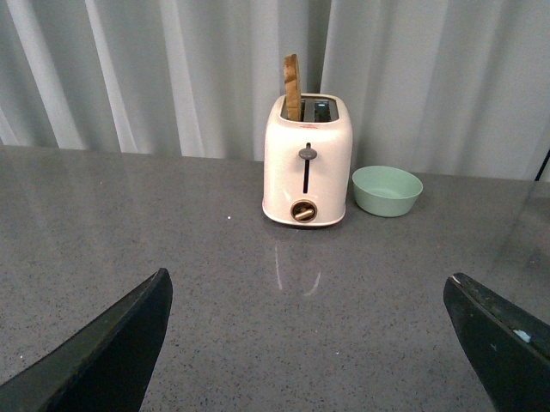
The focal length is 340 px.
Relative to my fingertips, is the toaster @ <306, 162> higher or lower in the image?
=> higher
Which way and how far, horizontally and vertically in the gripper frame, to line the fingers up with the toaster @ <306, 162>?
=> 3.5 centimeters to the right; 10.9 centimeters down
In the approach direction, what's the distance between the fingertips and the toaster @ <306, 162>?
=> 36.4 centimeters
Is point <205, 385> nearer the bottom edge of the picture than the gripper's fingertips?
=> yes
